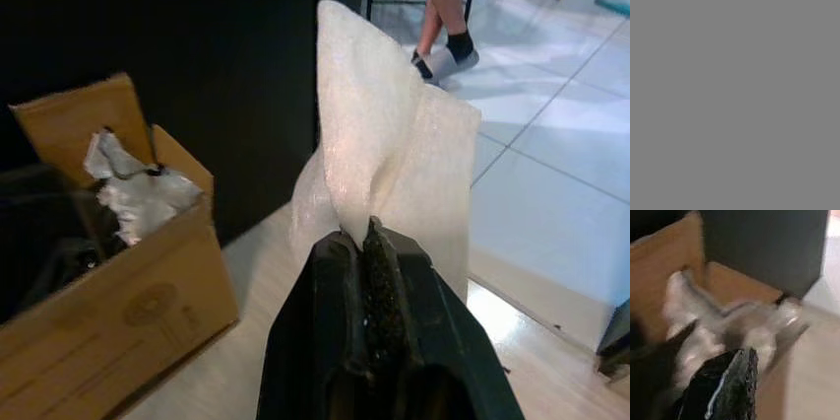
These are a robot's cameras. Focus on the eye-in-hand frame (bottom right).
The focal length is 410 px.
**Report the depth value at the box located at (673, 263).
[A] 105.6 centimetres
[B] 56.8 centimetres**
B

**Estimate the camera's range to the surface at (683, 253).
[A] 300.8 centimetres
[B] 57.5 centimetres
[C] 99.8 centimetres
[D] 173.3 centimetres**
B

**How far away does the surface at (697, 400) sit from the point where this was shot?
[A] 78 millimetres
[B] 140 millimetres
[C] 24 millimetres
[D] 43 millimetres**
A

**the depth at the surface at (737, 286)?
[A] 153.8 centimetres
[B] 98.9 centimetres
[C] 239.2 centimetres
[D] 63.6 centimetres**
D

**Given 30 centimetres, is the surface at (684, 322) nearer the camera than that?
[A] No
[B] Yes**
A

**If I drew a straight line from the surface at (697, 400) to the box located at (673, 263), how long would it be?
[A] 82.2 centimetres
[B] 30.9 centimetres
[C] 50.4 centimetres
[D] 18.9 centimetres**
C

